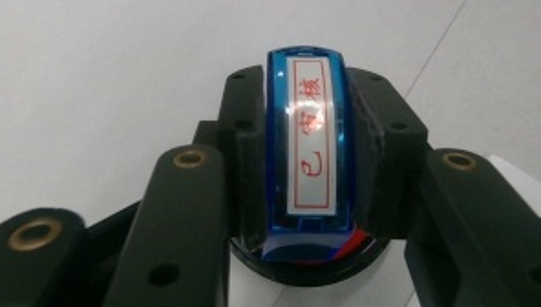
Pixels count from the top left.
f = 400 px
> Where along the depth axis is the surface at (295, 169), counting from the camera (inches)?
3.6
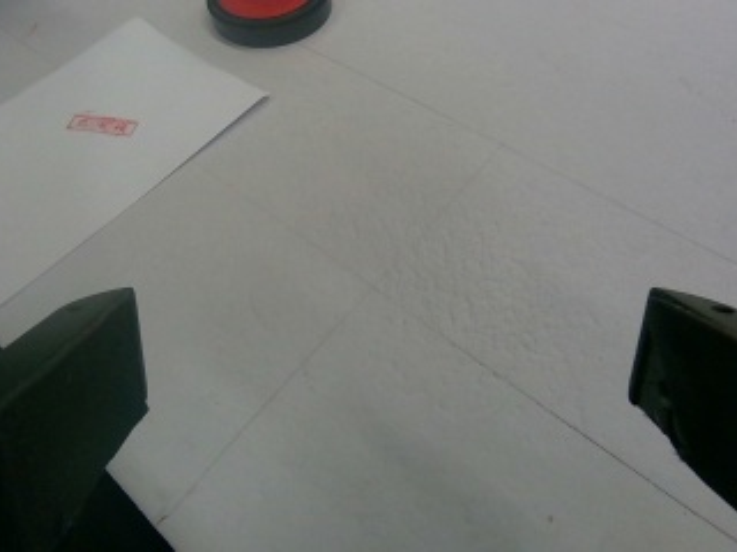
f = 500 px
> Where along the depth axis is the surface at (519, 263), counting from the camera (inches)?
7.7
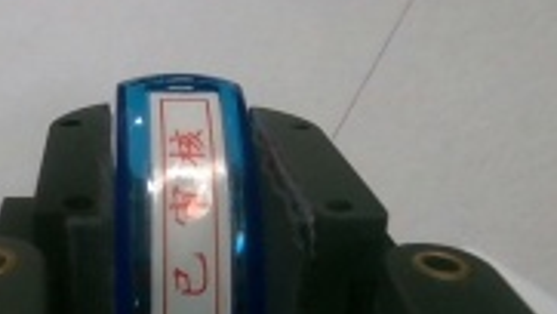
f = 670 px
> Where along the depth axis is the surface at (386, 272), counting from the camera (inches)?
3.3
